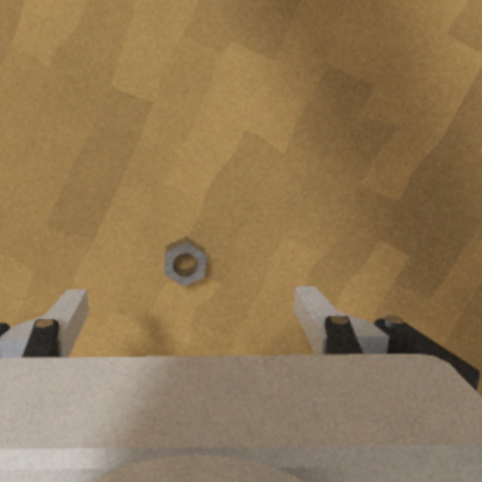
The sideways and vertical offset from the gripper's axis to point (304, 81) is 5 centimetres right and 7 centimetres up.
With respect to the gripper tips, the lateral displacement of point (454, 144) is 13 centimetres right.
Along the tool axis, the nut sits beyond the tool tip by 6 centimetres.
